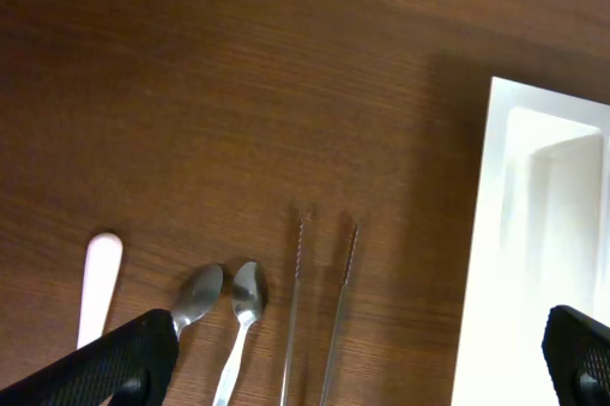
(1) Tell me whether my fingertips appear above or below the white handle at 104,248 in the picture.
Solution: below
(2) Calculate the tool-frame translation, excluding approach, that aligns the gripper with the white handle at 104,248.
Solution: 181 millimeters left; 83 millimeters down
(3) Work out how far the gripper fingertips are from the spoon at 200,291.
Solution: 210 millimeters
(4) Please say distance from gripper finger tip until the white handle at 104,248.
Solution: 252 millimeters
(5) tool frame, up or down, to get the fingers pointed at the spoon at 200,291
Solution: down
